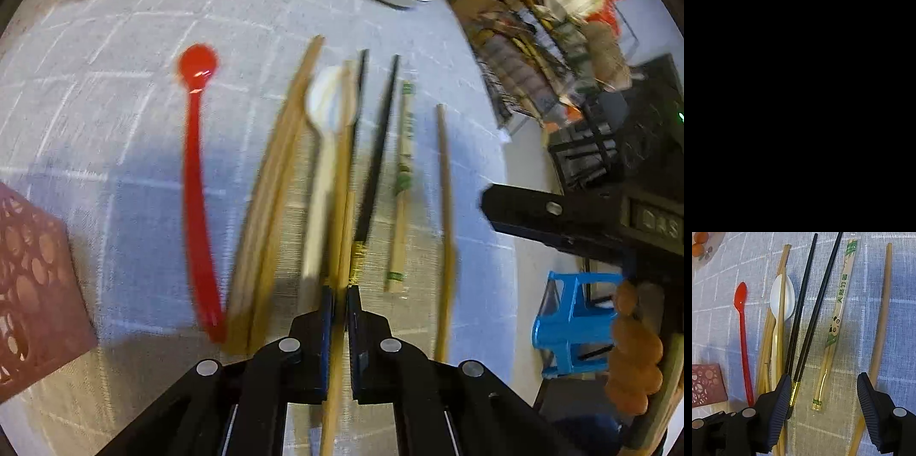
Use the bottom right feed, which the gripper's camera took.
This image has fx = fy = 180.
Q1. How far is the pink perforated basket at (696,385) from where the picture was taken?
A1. Depth: 9.5 in.

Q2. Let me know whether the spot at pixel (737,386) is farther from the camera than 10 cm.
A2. Yes

